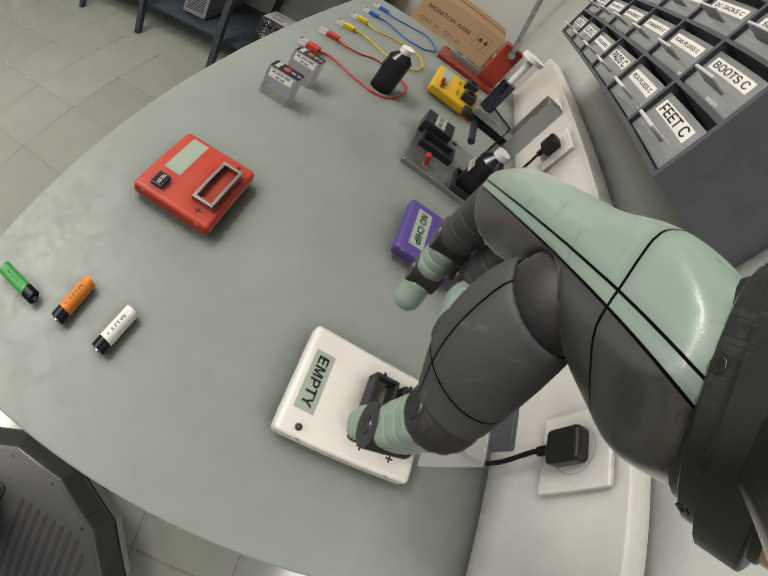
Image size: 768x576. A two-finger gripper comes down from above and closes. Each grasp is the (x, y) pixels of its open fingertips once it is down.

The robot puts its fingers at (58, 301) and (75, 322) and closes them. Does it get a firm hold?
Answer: Yes

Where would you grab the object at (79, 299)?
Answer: [[62, 291], [87, 314]]

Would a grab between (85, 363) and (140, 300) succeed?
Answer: Yes

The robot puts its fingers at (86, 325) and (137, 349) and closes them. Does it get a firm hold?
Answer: Yes

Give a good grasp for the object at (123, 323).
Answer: [[101, 319], [129, 345]]

